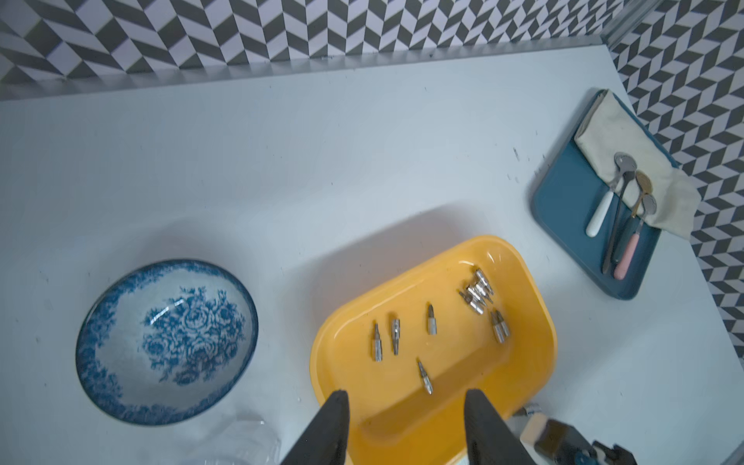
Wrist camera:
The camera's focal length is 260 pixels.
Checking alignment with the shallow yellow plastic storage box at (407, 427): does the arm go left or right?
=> right
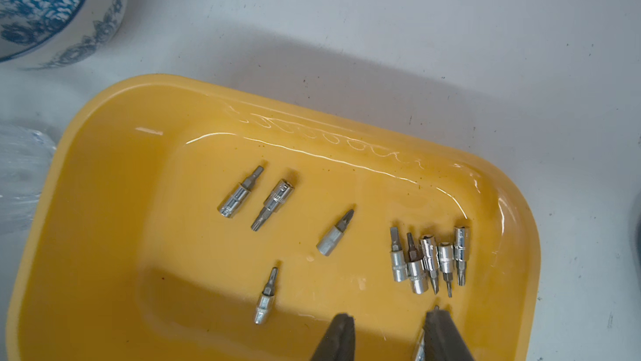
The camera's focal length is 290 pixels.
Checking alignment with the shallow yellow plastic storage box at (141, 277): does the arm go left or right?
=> left
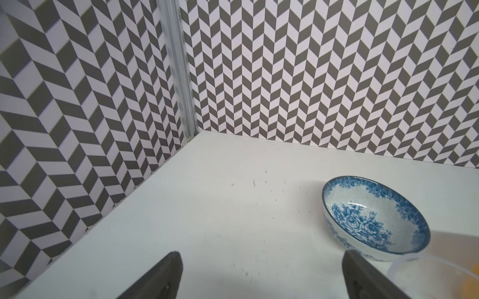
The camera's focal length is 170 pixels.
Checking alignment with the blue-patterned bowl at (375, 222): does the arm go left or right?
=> right
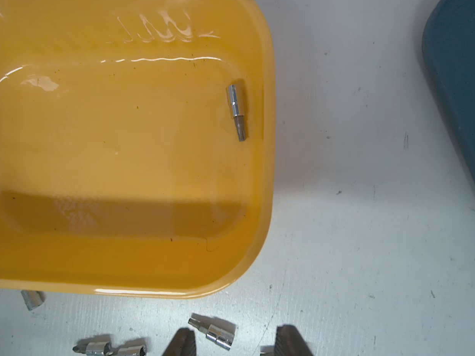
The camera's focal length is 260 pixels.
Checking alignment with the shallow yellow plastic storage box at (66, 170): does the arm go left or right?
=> left
